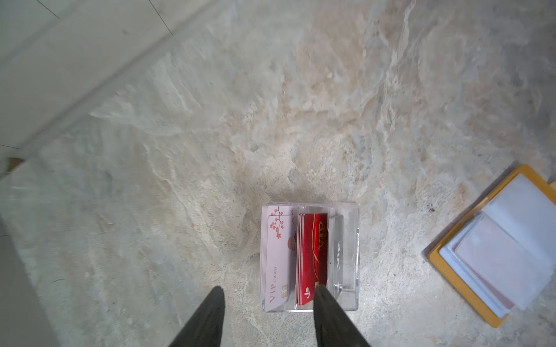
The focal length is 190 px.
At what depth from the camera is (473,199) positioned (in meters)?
0.245

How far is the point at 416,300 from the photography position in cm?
24.3

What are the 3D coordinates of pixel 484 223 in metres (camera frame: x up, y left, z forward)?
(-0.043, -0.258, 0.231)

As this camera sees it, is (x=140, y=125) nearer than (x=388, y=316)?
No

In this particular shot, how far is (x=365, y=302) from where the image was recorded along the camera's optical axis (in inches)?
9.72

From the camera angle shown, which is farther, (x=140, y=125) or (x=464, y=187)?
(x=140, y=125)

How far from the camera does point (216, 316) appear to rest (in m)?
0.079

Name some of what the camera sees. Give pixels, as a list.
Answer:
- clear box [351, 255]

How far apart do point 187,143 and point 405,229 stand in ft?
1.030

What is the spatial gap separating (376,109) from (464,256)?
0.197 meters

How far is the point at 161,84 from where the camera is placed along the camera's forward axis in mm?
288

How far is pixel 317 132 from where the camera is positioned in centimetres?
26.5

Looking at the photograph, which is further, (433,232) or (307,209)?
(433,232)

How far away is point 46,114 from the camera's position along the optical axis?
30.2cm

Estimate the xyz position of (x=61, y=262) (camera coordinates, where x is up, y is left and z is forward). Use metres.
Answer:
(-0.106, 0.302, 0.283)

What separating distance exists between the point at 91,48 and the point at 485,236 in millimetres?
555

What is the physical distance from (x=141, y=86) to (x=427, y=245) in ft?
1.467

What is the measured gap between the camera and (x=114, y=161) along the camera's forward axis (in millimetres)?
286
